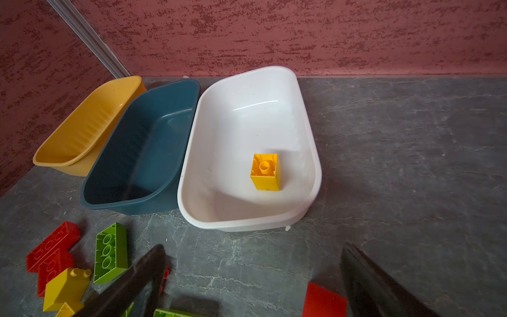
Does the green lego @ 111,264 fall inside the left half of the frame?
Yes

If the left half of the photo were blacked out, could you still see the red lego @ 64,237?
No

